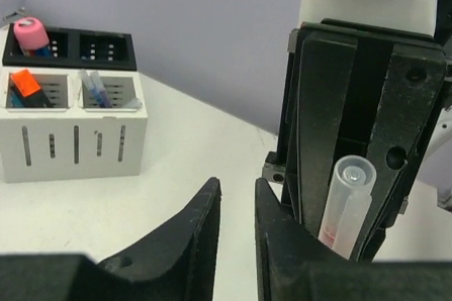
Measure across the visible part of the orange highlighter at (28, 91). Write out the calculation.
Real span ≈ 3.1 cm
Edge pixels: (19, 97), (40, 85)
Apparent span = √((40 - 19)² + (97 - 85)²) = 24 px
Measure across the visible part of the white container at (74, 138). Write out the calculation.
Real span ≈ 16.1 cm
Edge pixels: (70, 70), (70, 178)
Apparent span = 178 - 70 = 108 px
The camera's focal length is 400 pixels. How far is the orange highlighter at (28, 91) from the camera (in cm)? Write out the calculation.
Depth = focal length × real span / apparent span = 400 × 3.1 / 24 = 51.7 cm
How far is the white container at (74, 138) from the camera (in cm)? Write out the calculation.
Depth = focal length × real span / apparent span = 400 × 16.1 / 108 = 59.6 cm
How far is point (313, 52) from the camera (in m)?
0.160
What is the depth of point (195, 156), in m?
0.712
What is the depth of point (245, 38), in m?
0.766
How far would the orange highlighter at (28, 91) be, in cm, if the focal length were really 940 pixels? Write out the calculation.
Depth = focal length × real span / apparent span = 940 × 3.1 / 24 = 121.4 cm
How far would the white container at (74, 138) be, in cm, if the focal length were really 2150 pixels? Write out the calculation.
Depth = focal length × real span / apparent span = 2150 × 16.1 / 108 = 320.5 cm
